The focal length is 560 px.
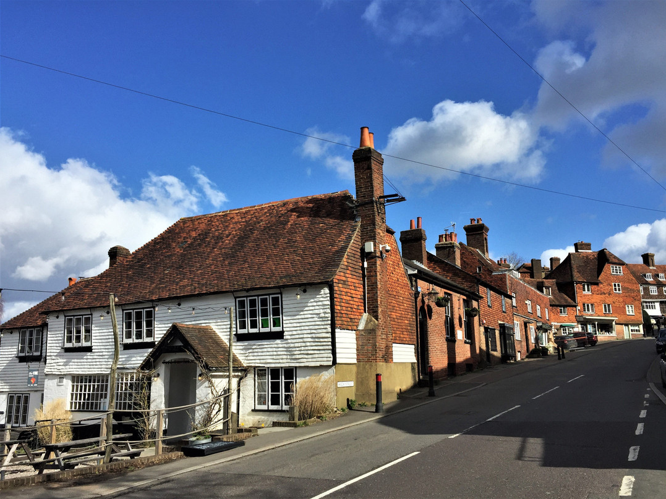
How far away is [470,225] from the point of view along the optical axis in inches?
1699

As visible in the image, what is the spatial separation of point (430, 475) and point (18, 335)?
2816 centimetres

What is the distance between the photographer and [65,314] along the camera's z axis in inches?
985

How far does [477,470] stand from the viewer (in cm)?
903

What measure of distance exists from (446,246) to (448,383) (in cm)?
1462

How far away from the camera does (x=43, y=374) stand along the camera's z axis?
28258 millimetres

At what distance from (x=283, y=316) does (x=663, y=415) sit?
11523 millimetres

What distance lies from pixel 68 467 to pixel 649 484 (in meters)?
12.3

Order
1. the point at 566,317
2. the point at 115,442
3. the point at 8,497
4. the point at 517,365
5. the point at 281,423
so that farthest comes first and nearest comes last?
the point at 566,317, the point at 517,365, the point at 281,423, the point at 115,442, the point at 8,497

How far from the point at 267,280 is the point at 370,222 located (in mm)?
4389

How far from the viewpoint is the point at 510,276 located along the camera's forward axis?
43055 millimetres

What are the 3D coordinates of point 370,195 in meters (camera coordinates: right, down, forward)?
(1.39, -2.03, 20.86)

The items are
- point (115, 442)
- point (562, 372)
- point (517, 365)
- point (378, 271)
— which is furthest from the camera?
point (517, 365)

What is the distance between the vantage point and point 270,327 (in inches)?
771

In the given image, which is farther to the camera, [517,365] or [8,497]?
[517,365]

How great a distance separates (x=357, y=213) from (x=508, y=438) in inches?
446

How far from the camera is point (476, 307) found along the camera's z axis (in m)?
32.9

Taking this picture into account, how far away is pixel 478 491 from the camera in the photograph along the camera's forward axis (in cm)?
788

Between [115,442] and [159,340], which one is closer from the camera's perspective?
[115,442]

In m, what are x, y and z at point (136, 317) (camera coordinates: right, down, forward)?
(-8.10, 2.80, 22.97)

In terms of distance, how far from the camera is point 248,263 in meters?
21.6

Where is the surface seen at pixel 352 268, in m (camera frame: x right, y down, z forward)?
(0.69, 0.68, 19.87)

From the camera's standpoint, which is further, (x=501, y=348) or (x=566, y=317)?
(x=566, y=317)
